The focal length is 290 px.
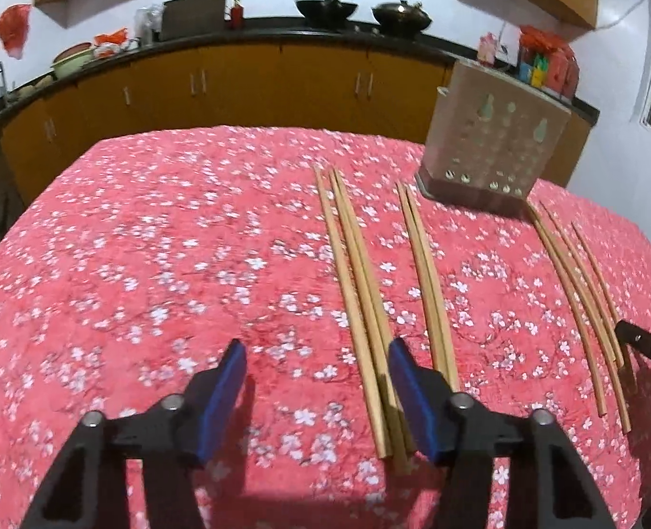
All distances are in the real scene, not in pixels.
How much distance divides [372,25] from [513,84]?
1625 millimetres

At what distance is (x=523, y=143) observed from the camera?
219 mm

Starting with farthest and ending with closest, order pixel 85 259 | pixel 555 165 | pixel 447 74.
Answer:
pixel 555 165
pixel 447 74
pixel 85 259

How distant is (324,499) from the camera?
0.099m

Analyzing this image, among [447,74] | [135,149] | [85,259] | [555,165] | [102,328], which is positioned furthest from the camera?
[555,165]

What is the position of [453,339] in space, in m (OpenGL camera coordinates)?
(0.080, -0.046, -0.167)

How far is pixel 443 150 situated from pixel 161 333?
0.879ft

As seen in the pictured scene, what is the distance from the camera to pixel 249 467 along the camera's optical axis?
0.106 m

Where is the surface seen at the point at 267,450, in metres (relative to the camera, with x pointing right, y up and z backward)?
(-0.026, -0.086, -0.113)

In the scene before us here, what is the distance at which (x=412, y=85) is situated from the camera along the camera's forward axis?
3.719 feet

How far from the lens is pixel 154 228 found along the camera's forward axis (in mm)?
210

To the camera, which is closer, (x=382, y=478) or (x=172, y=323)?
(x=382, y=478)

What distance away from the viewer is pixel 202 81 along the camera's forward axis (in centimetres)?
106.2

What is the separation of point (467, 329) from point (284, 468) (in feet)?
0.452

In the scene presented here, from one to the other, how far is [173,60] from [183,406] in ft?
4.823

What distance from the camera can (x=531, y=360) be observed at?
6.18 inches

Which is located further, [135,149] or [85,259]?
[135,149]

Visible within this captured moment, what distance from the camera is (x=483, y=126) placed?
0.706ft

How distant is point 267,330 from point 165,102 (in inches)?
57.16

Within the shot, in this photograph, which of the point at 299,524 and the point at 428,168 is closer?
the point at 299,524

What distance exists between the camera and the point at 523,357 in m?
0.158

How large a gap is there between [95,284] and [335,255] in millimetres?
179

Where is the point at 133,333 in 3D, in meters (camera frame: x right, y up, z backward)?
(-0.115, -0.040, -0.144)
